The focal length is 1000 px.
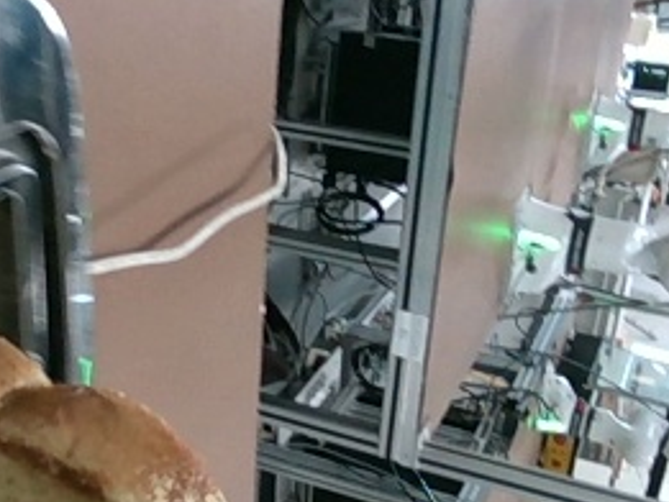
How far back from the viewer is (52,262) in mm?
246

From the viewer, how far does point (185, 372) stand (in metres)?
0.747

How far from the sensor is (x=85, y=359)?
0.268 meters

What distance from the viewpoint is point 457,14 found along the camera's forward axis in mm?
1345

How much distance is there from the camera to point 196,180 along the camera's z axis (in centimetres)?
70.1

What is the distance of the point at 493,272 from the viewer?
1.923 m

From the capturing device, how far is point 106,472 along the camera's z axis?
141 millimetres

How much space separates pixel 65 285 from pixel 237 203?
0.526m

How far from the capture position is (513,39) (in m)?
1.640

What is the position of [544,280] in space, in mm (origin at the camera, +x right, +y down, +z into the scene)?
(430, 64, 2100)

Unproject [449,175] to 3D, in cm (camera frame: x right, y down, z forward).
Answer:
(16.0, -10.5, 143.8)

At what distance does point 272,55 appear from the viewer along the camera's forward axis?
0.780m

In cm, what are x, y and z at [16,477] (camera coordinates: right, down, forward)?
(-4.8, 3.4, 14.4)

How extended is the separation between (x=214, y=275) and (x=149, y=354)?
9.6cm
